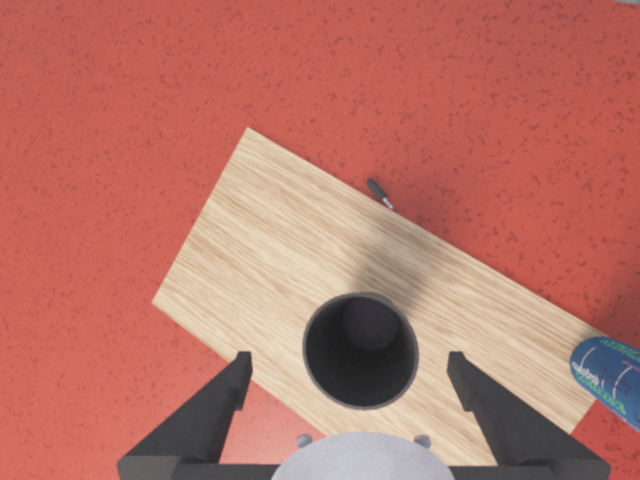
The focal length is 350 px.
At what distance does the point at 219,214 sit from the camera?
0.411 m

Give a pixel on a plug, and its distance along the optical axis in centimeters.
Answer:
(377, 191), 36.2 centimeters

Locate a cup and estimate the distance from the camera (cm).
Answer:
(360, 351), 36.1 cm

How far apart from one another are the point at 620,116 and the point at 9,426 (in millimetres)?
813

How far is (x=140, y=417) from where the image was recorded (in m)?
0.437

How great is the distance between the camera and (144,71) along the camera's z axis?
0.439 meters

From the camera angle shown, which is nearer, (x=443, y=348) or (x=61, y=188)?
(x=443, y=348)

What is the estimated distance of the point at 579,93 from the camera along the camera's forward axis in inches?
12.99

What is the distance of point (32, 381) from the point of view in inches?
18.74

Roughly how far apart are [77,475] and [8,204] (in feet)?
1.235

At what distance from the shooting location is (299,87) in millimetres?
393

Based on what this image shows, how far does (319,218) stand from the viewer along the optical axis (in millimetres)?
383

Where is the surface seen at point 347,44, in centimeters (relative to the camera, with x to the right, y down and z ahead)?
(3.0, -21.2, 38.1)

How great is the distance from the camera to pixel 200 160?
420 mm

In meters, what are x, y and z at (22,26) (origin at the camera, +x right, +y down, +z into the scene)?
(-0.410, -0.295, 0.484)

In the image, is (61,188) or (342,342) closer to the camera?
(342,342)

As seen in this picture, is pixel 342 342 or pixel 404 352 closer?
pixel 404 352

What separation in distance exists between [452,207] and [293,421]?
0.289 metres

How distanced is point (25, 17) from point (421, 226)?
1.970 feet
